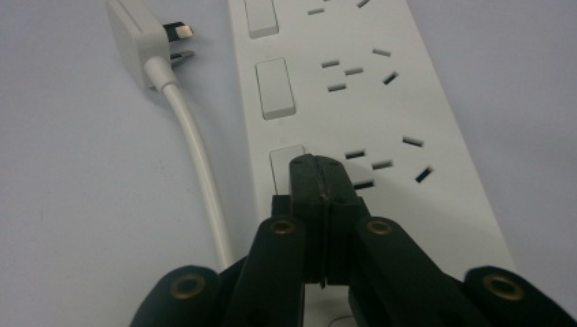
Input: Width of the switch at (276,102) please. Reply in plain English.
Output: It's about 1.3 centimetres across.
